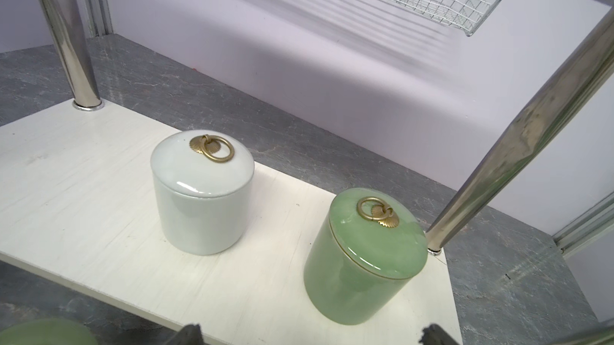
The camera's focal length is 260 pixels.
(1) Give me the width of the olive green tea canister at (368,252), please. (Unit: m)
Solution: That'd be about 0.072 meters.
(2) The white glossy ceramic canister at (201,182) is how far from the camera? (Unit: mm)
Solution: I'd say 181 millimeters.
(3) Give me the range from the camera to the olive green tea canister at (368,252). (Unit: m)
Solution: 0.173 meters.
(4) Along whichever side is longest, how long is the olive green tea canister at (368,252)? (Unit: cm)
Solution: Around 10.9 centimeters long.
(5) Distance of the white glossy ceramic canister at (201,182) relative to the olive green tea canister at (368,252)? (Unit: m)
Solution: 0.125 meters
